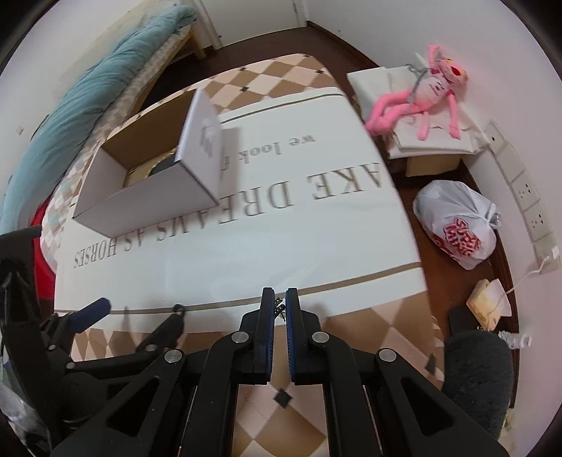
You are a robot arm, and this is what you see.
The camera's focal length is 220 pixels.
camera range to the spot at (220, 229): 0.195m
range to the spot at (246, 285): 0.172m
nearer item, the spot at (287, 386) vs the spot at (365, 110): The spot at (287, 386)
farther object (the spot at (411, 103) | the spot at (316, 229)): The spot at (411, 103)
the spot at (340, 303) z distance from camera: 0.153m
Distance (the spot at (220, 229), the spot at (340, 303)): 0.122m
